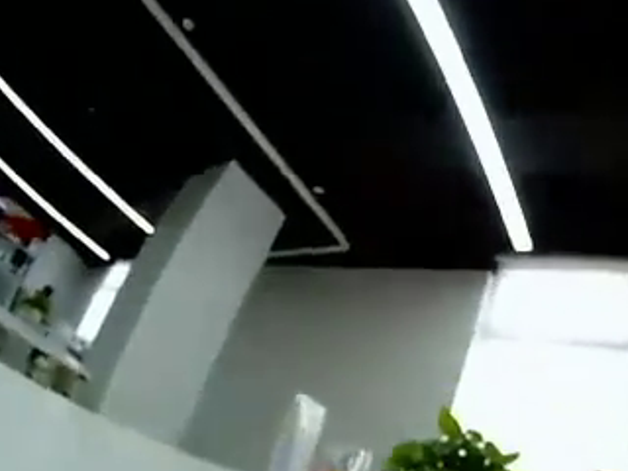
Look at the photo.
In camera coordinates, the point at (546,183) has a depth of 2.21 meters.
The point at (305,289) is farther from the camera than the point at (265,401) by 0.62 meters.
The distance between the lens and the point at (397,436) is 2.40 meters.
